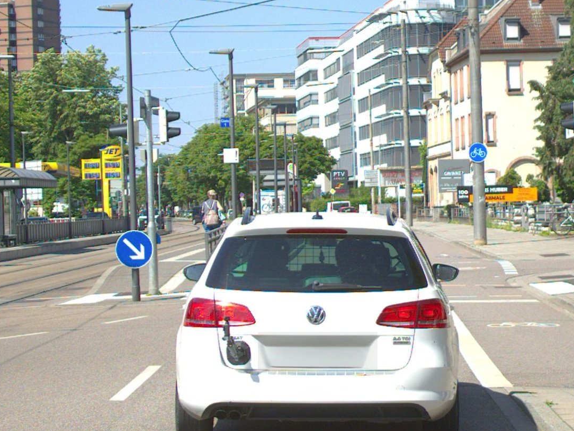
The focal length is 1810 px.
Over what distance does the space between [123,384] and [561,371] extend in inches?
158

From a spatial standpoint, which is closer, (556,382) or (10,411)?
(10,411)

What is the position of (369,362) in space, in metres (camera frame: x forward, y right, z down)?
(10.11, 0.46, 0.81)

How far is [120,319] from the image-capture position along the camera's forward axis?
2414 centimetres

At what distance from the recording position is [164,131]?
31.1m

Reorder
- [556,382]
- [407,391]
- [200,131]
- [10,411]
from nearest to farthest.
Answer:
[407,391], [10,411], [556,382], [200,131]

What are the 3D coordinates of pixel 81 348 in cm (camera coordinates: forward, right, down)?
(1934, -218, 140)

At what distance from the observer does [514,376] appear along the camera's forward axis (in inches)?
617

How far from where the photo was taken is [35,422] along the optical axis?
12.6 metres

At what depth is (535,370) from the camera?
16482mm

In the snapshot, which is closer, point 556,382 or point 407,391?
point 407,391

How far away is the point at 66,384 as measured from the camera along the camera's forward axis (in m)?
15.6

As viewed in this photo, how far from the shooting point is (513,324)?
72.9 ft

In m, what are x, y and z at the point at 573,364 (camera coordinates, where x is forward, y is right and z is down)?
(17.16, 2.72, 1.41)

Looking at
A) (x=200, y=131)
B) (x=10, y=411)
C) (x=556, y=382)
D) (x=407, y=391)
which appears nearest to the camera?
(x=407, y=391)

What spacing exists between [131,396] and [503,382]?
3.19m

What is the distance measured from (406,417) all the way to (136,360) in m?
7.92

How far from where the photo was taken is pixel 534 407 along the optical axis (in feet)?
44.0

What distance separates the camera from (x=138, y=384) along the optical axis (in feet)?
49.9

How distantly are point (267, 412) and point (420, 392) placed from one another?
2.81 feet

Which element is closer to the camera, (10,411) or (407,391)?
(407,391)

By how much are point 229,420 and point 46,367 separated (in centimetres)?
706

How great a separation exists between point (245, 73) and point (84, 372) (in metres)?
23.6
